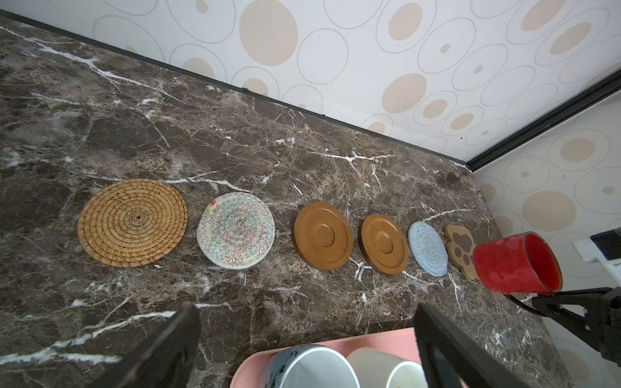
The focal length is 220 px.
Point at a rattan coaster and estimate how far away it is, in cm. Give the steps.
Position in the image: (132, 222)
Endpoints: (124, 181), (141, 265)
Apparent size = sqrt((141 - 124)^2 + (265 - 181)^2) = 86 px
True size: about 10.4 cm
Depth = focal length * true size / apparent size = 220 * 10.4 / 86 = 26.6 cm
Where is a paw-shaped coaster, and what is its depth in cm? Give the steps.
Position in the image: (460, 245)
Endpoints: (458, 225), (464, 275)
Apparent size = sqrt((464 - 458)^2 + (275 - 225)^2) = 50 px
True size: about 11.5 cm
Depth = focal length * true size / apparent size = 220 * 11.5 / 50 = 50.6 cm
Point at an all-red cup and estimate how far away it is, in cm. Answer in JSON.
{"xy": [516, 264], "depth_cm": 34.0}
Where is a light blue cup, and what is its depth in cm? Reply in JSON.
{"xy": [331, 368], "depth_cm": 20.5}
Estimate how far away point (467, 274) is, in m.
0.474
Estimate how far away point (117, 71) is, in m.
0.345
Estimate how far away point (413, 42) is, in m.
0.431
